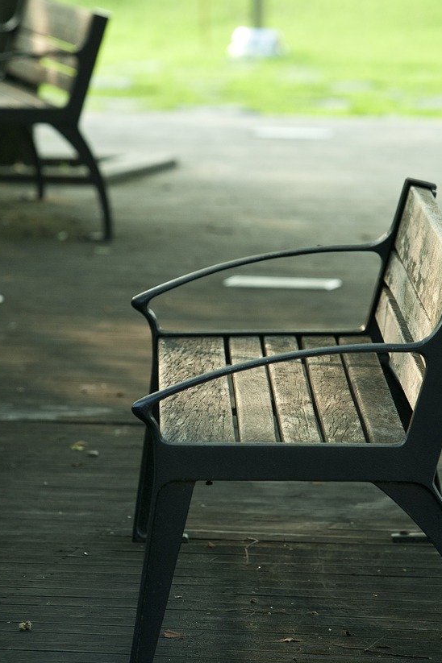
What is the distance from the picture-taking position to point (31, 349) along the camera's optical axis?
9716 millimetres

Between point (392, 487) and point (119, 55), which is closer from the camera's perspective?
point (392, 487)

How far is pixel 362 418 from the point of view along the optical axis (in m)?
5.56

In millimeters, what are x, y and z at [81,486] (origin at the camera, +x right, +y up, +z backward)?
(-387, -431, -7414)

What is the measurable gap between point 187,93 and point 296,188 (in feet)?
29.7

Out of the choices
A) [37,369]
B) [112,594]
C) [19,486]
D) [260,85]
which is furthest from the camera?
[260,85]

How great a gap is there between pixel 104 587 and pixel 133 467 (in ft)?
4.79

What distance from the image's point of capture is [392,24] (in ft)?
124

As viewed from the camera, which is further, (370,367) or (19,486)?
(19,486)

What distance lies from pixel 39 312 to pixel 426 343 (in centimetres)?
563

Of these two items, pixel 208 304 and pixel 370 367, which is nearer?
pixel 370 367

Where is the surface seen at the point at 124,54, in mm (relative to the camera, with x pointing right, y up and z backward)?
(-1187, 3419, -32731)

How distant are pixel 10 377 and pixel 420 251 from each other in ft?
11.4

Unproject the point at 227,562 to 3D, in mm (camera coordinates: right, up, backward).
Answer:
(15, -565, -6515)

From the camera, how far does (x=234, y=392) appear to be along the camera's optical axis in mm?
5923

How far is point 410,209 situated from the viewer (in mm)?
6375

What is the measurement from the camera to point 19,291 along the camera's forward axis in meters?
11.2

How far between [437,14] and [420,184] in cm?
3267

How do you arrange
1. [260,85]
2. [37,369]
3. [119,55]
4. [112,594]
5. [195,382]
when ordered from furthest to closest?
1. [119,55]
2. [260,85]
3. [37,369]
4. [112,594]
5. [195,382]

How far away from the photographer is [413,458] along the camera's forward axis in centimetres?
522

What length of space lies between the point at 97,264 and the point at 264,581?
231 inches

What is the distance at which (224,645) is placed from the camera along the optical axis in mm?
5740

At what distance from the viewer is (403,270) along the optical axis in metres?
6.23
